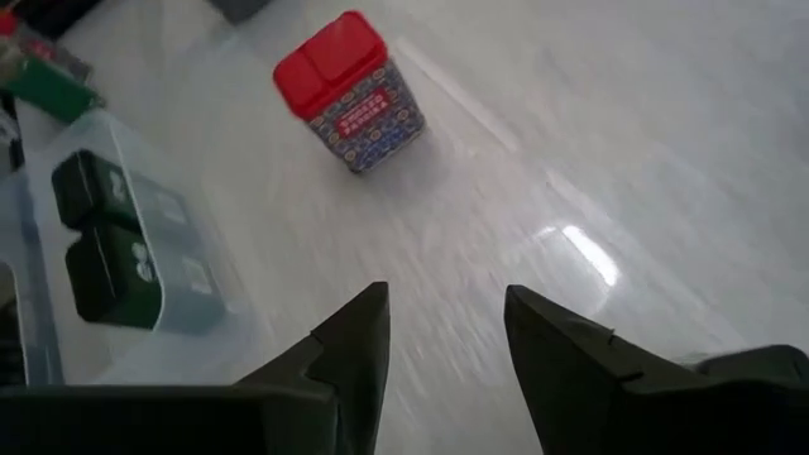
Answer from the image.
- Left/right offset of the red container at (341, 84) with respect to the end effector? In cm, please. Answer in JSON. Positive means right.
- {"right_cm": -5.0}
- What left/right and up/down correction puts the lid at (344, 52) dead ahead of the jaws? In cm, please. Answer in JSON. Use signs: + is right and up.
- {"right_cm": -4.8, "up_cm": 6.8}
- Measure how far the red container at (341, 84) sits above or below the gripper's centerline in the wrist view. In cm, please. Answer in JSON. Count up as positive.
- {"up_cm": 5.2}
